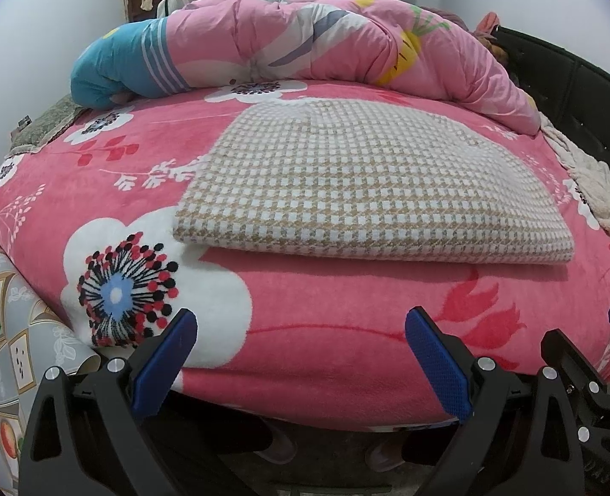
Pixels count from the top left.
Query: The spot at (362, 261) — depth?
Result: about 22.4 cm
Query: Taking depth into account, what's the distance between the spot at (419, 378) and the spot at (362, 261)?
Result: about 11.3 cm
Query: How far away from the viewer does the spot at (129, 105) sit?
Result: about 55.7 cm
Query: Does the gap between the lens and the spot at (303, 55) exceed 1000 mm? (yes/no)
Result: no
